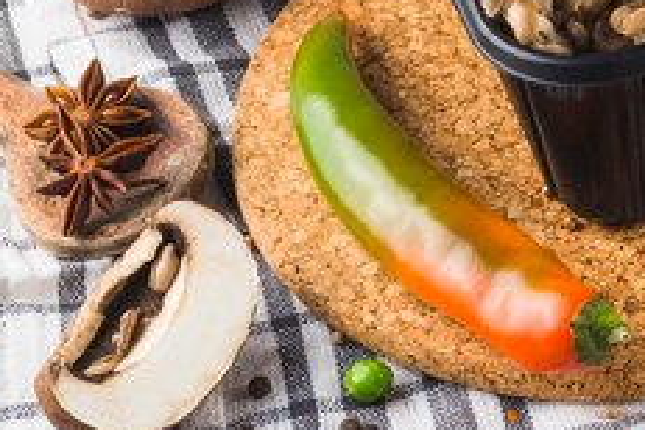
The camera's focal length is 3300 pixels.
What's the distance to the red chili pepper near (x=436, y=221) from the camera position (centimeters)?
It's about 81.7 centimeters away.
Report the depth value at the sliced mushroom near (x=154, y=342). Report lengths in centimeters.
Approximately 78.6 centimeters.
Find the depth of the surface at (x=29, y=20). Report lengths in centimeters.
93.3 centimeters, roughly.
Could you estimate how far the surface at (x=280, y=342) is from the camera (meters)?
About 0.814 meters.
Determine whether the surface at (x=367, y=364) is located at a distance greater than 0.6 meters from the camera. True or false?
true
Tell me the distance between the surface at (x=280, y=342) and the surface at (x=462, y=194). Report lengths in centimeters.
Straight line: 5.9 centimeters.
